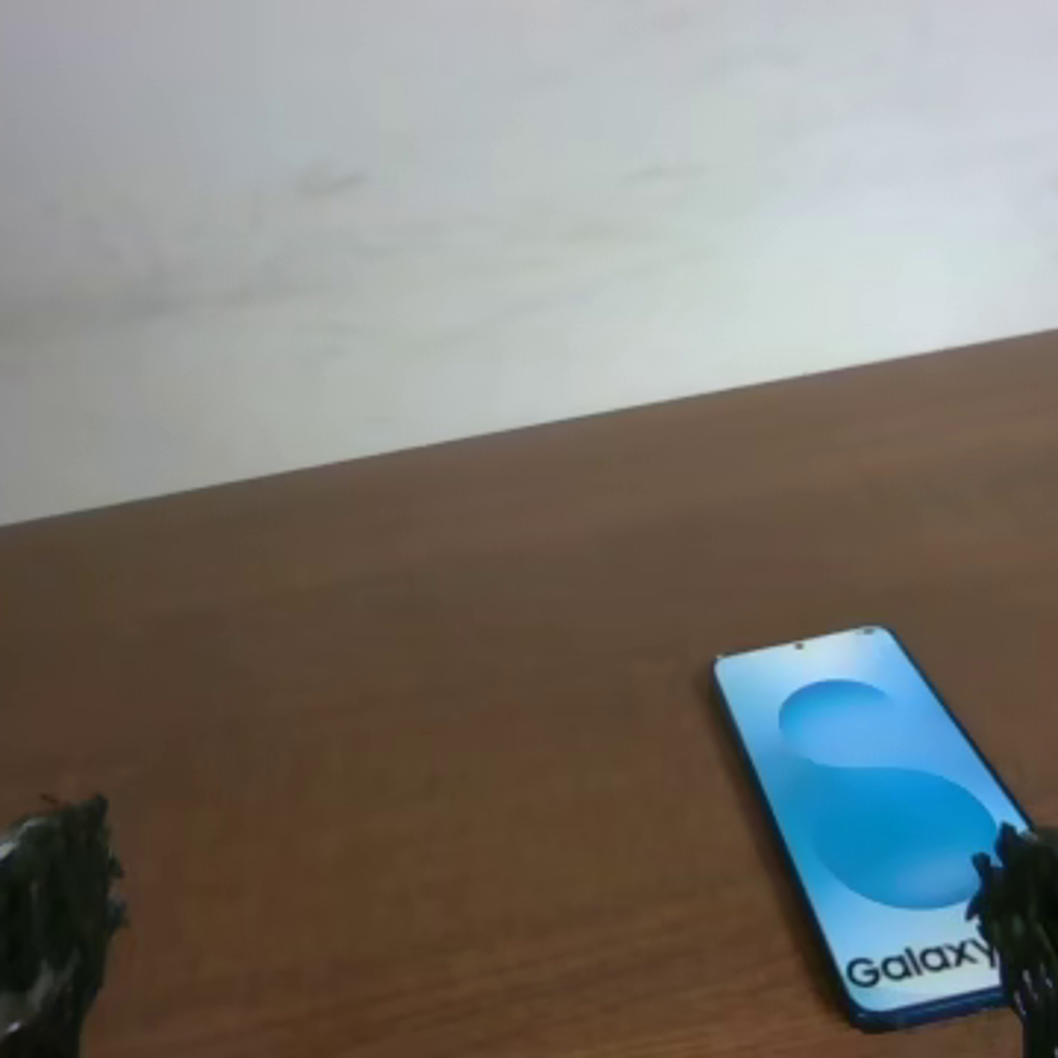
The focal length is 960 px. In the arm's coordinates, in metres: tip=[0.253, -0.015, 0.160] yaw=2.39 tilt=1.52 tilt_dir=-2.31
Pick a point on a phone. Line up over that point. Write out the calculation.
Phone: pixel (891, 803)
Where the gripper would land: below the picture
Error right in the picture ≈ 0.080 m
Error up in the picture ≈ 0.159 m
Picture right, in the arm's axes = (cos(yaw), sin(yaw)) = (cos(2.39), sin(2.39)) = (-0.731, 0.683)
Picture up, in the arm's axes = (-sin(yaw), cos(yaw)) = (-0.683, -0.731)
Move = error right × picture right + error up × picture up = 0.080 × (-0.731, 0.683) + 0.159 × (-0.683, -0.731) = (-0.167, -0.062) m
Target = tip + move = (0.253, -0.015) + (-0.167, -0.062) = (0.086, -0.077) m
Distance to move = √((-0.167)² + (-0.062)²) = 0.178 m
Lined up already (within 0.02 m)? 0.178 ≥ 0.02, so no
